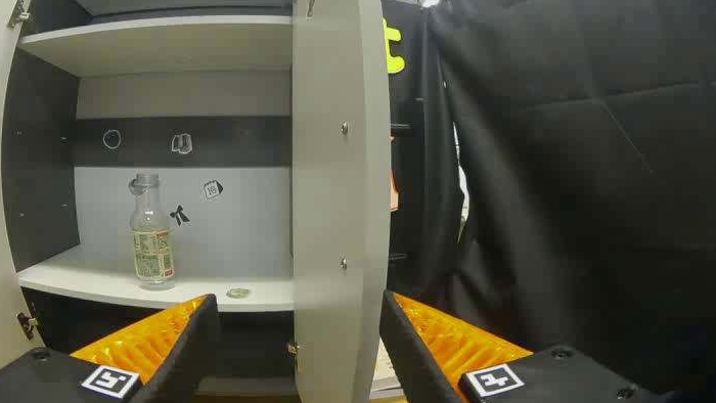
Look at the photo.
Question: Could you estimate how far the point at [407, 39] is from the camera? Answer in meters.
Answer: 1.126 m

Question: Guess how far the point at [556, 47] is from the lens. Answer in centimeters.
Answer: 66.2 cm

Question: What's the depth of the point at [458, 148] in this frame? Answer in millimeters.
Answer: 1106 mm

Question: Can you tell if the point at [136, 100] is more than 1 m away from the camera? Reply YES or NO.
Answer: NO

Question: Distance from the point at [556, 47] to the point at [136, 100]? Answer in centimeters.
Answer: 104.1 cm

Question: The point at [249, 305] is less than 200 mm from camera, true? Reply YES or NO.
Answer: NO

